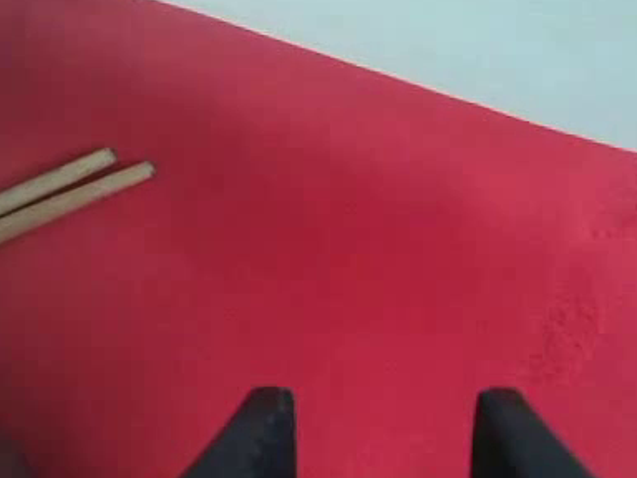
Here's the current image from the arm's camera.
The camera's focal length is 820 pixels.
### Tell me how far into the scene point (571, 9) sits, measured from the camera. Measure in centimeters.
22.5 centimeters.

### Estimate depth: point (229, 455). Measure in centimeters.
9.6 centimeters.

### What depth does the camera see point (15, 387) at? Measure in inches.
8.4 inches.

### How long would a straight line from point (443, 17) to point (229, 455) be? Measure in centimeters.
16.7 centimeters.

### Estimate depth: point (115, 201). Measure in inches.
8.7 inches.

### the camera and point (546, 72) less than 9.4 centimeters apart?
No.

